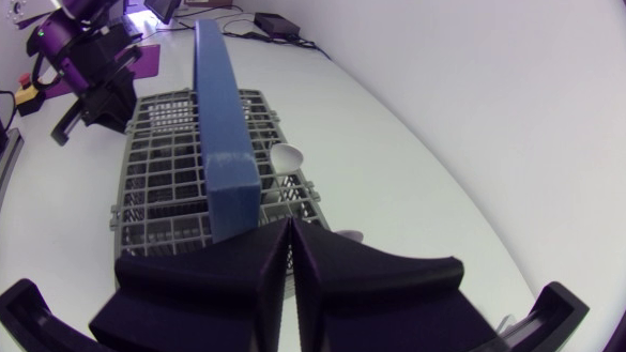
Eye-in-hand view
In camera coordinates, the spot at (x=497, y=115) has a depth of 38 cm.
Looking at the spot at (x=193, y=117) and the spot at (x=459, y=93), the one further back is the spot at (x=459, y=93).
The camera is separated from the spot at (x=363, y=71) by 67 cm.
